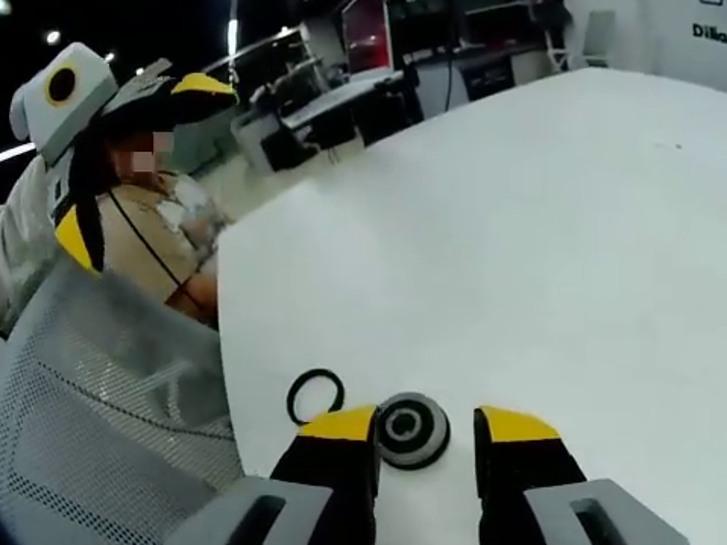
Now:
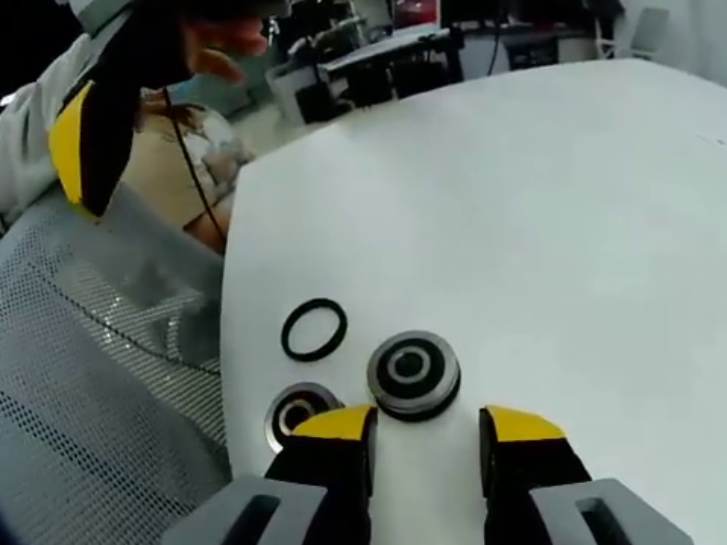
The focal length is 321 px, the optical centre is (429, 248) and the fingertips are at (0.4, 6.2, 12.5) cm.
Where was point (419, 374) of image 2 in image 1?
[413, 431]
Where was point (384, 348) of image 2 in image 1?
[381, 410]
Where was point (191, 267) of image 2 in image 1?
[188, 346]
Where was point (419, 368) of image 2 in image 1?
[412, 426]
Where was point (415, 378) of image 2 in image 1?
[409, 435]
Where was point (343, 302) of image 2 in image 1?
[337, 370]
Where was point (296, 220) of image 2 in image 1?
[281, 291]
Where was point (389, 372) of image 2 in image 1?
[387, 432]
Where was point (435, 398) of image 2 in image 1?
[428, 449]
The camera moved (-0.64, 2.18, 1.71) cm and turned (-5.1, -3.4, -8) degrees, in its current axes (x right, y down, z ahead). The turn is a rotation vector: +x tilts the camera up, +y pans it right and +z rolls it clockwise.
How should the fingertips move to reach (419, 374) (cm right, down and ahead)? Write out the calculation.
In image 1: (413, 431)
Lens distortion: too large to triangulate
Estimated depth ≈ 13.2 cm
Right of the camera ≈ -0.4 cm
Down from the camera ≈ 5.5 cm
Offset = (right, down, depth) − fingertips = (-0.4, 5.5, 13.2) − (0.4, 6.2, 12.5) = (-0.8, -0.7, 0.7) cm
Between the fingers? maybe
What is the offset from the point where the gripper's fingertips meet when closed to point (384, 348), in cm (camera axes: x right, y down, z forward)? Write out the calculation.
In image 1: (381, 410)
Lens distortion: too large to triangulate
Estimated depth ≈ 14.7 cm
Right of the camera ≈ -2.1 cm
Down from the camera ≈ 4.8 cm
Offset = (right, down, depth) − fingertips = (-2.1, 4.8, 14.7) − (0.4, 6.2, 12.5) = (-2.5, -1.4, 2.2) cm
Between the fingers? no
